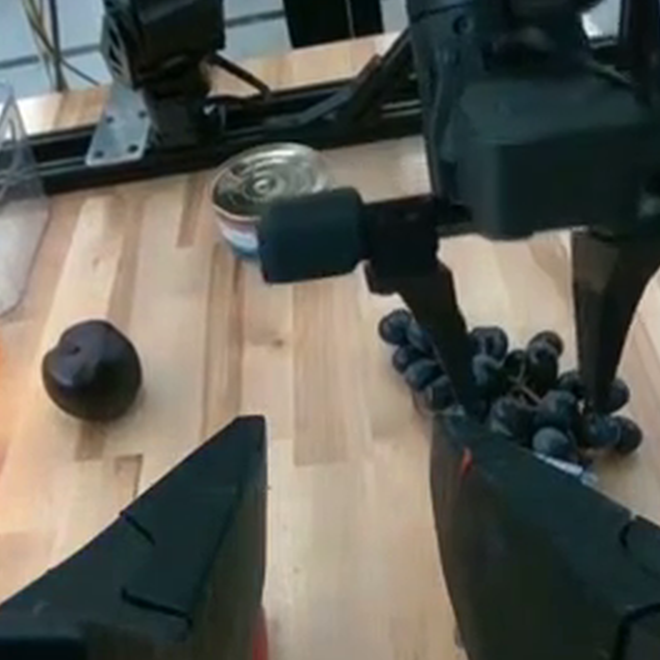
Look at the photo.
Operator: If the dark fruit at pixel (91, 373) gets towed away from the middle of the image, which side goes last, left or right?
Robot: right
Operator: If a cloth is pulled across the picture starting from the right edge, which gets covered first: the dark fruit at pixel (91, 373) or the can at pixel (268, 173)?
Robot: the can
